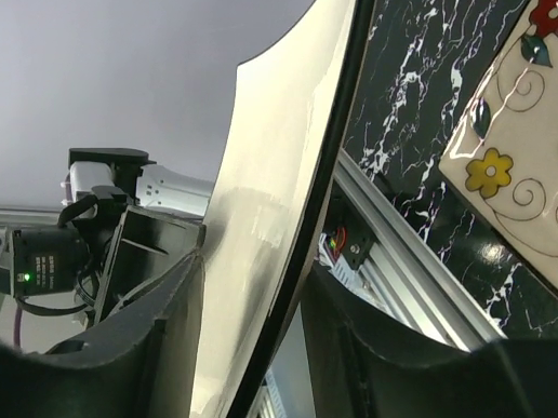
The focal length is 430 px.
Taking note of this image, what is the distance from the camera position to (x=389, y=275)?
22.43 inches

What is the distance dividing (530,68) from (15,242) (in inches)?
17.91

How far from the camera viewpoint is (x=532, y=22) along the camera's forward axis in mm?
371

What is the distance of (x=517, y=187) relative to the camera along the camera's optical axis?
37.8 cm

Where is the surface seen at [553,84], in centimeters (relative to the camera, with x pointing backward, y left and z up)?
(-35.6, -22.5, 10.2)

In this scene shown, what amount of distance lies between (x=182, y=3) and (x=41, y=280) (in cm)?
56.5

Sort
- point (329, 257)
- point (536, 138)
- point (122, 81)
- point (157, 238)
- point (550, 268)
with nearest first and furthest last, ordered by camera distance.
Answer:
point (157, 238)
point (550, 268)
point (536, 138)
point (329, 257)
point (122, 81)

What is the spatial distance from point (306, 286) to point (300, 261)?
2.1 centimetres

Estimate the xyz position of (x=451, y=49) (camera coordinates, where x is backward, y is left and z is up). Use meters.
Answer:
(-0.492, -0.198, 0.184)

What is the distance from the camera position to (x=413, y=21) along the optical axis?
55.5 cm

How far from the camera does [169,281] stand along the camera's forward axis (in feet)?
0.36

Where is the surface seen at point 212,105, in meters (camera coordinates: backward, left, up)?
(-0.844, 0.134, 0.209)

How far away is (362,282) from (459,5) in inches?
14.73

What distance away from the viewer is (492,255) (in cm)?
42.6

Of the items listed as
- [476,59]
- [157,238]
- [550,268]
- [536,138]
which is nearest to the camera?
[157,238]

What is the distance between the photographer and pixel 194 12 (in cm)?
73.1

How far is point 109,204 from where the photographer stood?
407 millimetres

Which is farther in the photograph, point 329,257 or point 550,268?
point 329,257

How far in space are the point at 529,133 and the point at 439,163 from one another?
9.9 cm

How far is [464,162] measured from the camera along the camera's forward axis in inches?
17.01

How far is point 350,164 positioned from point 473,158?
266mm

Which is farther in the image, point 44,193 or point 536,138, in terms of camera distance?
point 44,193

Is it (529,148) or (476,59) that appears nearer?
(529,148)
